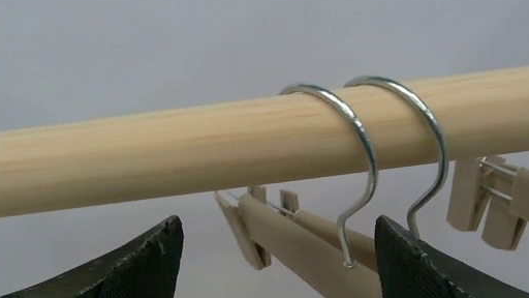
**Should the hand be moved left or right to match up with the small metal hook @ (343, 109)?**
Right

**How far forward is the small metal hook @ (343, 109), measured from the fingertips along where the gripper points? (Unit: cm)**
1.0 centimetres

